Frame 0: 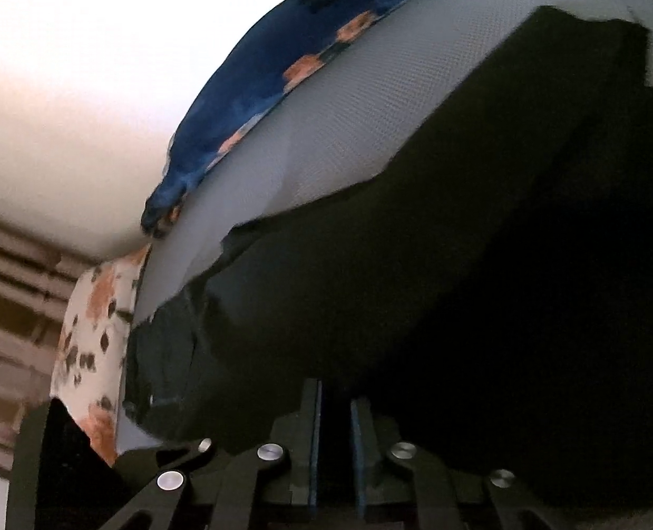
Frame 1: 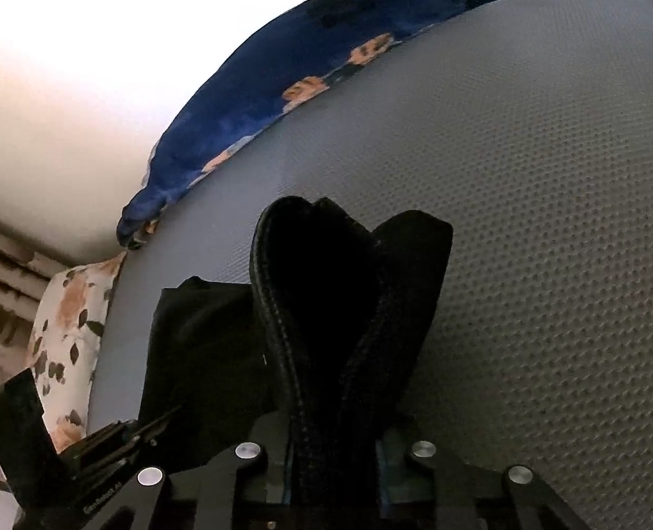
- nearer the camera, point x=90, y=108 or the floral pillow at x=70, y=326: point x=90, y=108
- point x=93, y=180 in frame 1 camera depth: 0.643 metres
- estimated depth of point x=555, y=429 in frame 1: 0.100 metres
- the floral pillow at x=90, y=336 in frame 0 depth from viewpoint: 0.733 metres
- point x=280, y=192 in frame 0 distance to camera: 0.339 metres
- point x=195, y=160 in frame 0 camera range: 0.552 metres
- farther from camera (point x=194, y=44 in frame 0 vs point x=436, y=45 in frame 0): point x=194, y=44 in frame 0
